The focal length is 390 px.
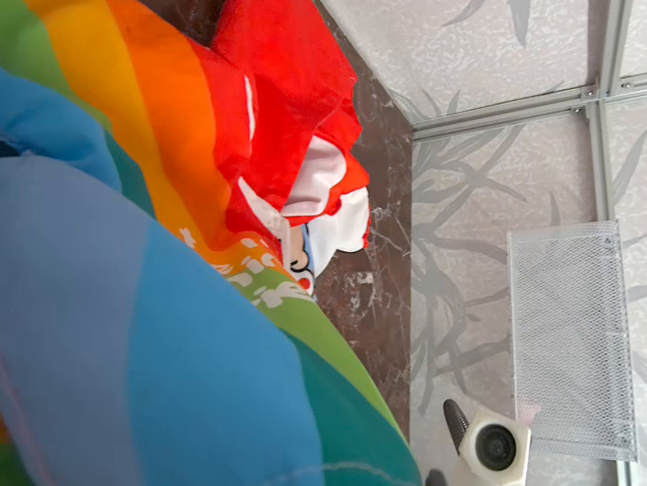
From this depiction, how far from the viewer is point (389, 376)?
2.140 ft

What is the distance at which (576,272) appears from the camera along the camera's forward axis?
611 millimetres

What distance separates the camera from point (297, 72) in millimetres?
435

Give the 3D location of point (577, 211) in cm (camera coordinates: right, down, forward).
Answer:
(48.7, -5.9, 67.9)

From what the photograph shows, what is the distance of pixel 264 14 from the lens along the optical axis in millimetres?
394

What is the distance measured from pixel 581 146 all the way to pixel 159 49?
72.7 cm

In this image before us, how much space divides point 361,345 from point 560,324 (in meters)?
0.354

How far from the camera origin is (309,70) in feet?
1.490

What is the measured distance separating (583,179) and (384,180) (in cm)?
38.9

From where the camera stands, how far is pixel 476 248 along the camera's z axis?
0.779 meters

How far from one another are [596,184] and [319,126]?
0.550 m

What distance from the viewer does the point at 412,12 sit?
61.3cm

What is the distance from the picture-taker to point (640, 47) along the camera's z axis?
0.585 m

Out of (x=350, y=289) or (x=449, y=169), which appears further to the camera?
(x=449, y=169)

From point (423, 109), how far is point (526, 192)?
10.82 inches

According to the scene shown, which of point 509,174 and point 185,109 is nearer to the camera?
point 185,109

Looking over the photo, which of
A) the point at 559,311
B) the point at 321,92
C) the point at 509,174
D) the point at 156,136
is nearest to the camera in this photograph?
the point at 156,136

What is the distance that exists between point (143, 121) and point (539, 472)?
29.69 inches

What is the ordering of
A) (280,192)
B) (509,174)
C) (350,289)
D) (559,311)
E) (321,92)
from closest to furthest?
(280,192) → (321,92) → (350,289) → (559,311) → (509,174)

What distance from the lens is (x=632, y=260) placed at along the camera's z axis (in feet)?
2.000

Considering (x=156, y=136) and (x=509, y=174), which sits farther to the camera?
(x=509, y=174)

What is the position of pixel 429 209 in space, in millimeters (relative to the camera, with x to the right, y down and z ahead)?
(239, -68, 854)

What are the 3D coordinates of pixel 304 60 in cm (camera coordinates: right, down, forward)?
(-1.4, -17.8, 44.7)
